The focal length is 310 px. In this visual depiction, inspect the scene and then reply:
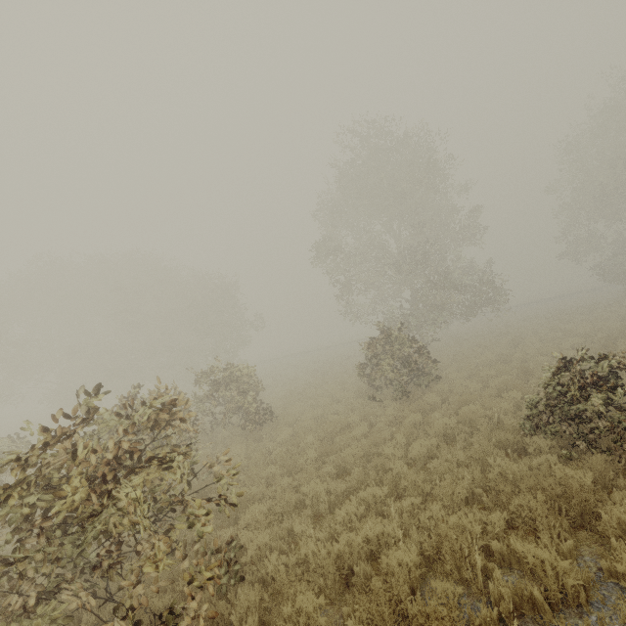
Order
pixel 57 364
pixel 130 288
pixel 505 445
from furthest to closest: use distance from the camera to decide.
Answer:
pixel 57 364 → pixel 130 288 → pixel 505 445

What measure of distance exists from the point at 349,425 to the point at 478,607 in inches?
300

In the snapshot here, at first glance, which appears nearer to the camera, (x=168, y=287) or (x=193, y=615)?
(x=193, y=615)

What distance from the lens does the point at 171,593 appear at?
5.12m

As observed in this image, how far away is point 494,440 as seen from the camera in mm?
7812

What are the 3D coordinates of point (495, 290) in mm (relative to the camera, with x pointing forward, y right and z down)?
(23203, 13523, -1631)

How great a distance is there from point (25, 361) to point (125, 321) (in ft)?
30.4

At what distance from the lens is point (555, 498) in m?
5.30

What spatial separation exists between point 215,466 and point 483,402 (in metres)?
8.99

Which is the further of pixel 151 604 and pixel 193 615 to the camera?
pixel 151 604

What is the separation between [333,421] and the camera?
37.8 ft

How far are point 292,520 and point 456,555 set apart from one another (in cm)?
342

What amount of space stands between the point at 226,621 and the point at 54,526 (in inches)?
107

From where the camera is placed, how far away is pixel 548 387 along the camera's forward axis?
269 inches

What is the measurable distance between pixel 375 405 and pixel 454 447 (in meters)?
5.16

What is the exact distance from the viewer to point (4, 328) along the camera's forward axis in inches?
1150

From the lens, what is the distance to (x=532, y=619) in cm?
369

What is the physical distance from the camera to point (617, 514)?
14.9ft

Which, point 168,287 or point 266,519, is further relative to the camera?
point 168,287

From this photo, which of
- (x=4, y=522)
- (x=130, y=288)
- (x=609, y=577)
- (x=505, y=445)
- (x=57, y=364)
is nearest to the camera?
(x=609, y=577)

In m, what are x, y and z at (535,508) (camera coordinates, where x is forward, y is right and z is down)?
(4.90, 3.48, 3.05)
